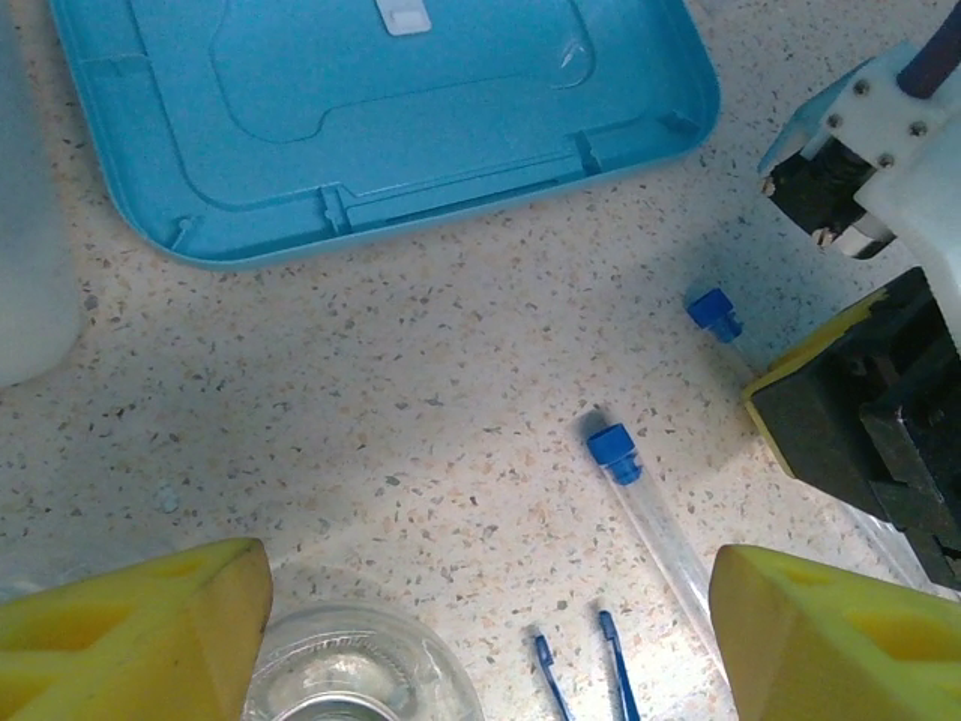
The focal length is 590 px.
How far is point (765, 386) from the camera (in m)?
0.197
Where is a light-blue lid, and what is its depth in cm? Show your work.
Pixel: (268, 131)
Edges: (92, 134), (706, 134)
Size in the image = 706 - 92 = 614 px
True size: about 23.8 cm
Depth = focal length * true size / size in the image = 590 * 23.8 / 614 = 22.9 cm
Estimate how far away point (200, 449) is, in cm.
19.2
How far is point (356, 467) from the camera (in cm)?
20.1
